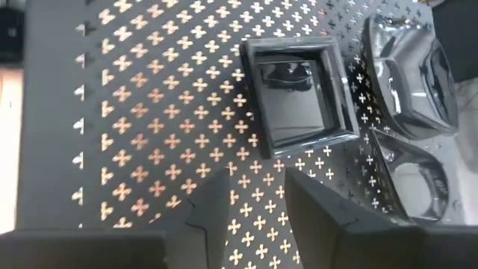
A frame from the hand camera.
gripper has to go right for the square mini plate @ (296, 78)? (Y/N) Y
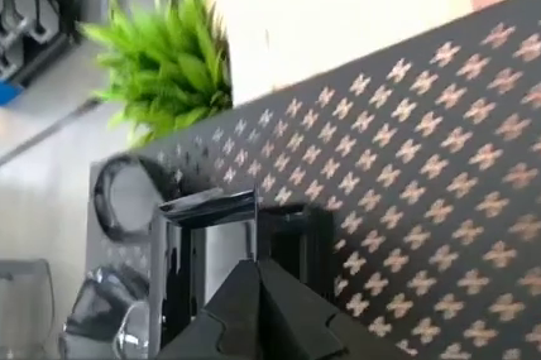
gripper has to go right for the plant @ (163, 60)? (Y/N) N
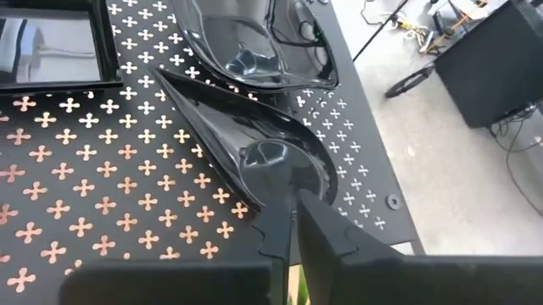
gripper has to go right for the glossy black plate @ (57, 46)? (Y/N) N
